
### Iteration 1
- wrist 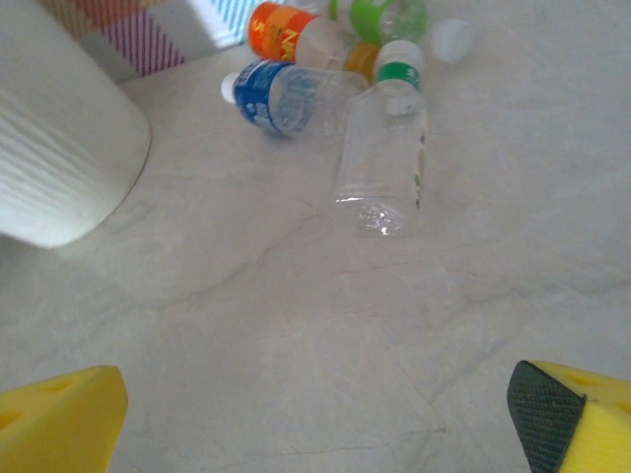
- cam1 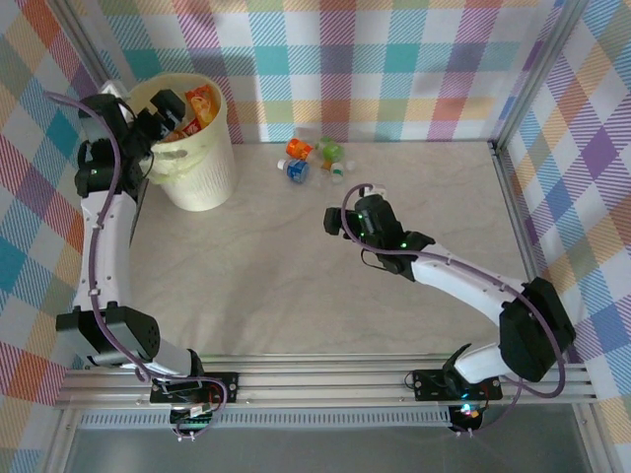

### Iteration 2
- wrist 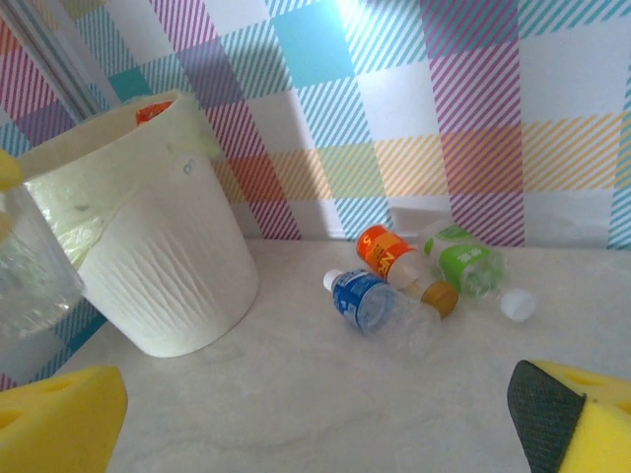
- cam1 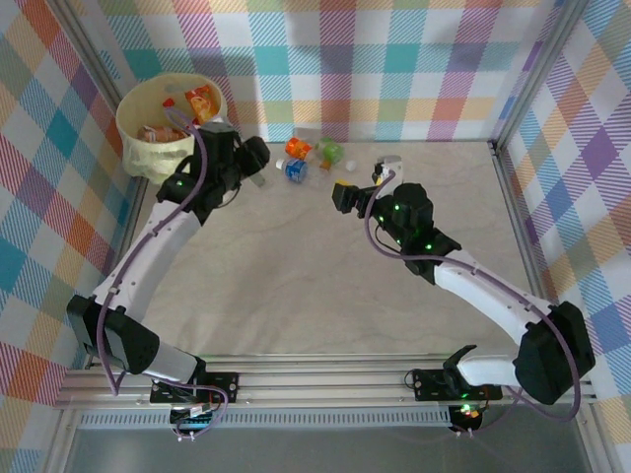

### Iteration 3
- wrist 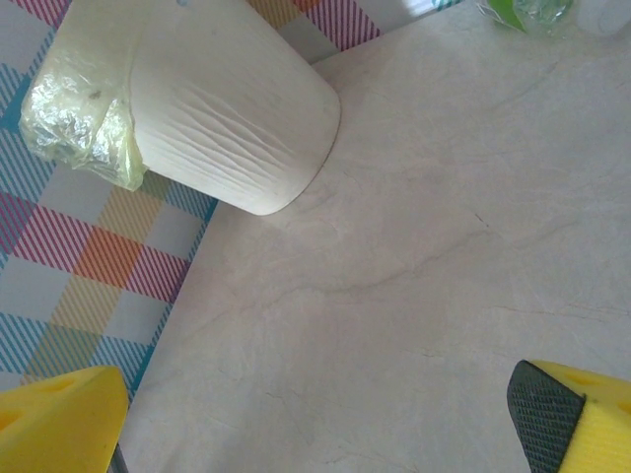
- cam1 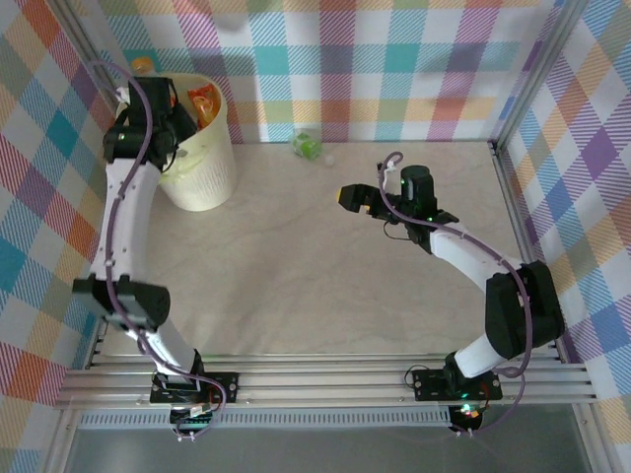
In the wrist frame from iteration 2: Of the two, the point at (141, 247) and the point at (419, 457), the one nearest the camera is the point at (419, 457).
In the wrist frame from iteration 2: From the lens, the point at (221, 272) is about 52.4 cm away.
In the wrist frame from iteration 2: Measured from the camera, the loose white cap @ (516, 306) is 39.1 cm away.
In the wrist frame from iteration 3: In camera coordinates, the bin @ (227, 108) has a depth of 41.1 cm.
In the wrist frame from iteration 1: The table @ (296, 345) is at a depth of 29.0 cm.
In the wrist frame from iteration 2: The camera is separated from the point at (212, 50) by 53.1 cm.
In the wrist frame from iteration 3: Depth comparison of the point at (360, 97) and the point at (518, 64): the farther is the point at (360, 97).
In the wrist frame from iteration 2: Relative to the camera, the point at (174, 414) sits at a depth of 46.9 cm.
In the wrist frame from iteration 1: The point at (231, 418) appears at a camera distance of 28.5 cm.
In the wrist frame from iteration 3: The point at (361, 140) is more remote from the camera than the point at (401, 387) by 16.3 cm.
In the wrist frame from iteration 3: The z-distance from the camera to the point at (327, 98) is 50.1 cm.
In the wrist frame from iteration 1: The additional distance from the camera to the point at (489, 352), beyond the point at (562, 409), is 16.3 cm.
